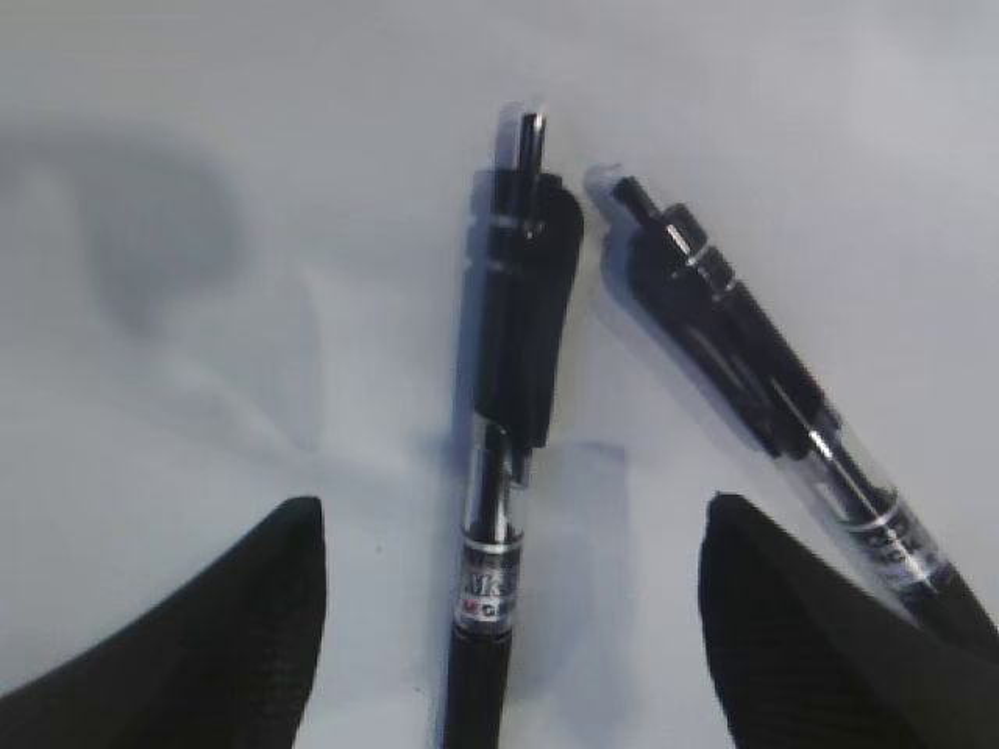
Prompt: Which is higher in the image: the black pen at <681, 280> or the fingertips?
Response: In the image, the black pen at <681, 280> appears higher than the fingertips.

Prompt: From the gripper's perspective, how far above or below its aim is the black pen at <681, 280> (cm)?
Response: In the end effector frame, the vertical misalignment between the approach axis and the black pen at <681, 280> is 3.8 centimetres up.

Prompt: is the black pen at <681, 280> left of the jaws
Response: no

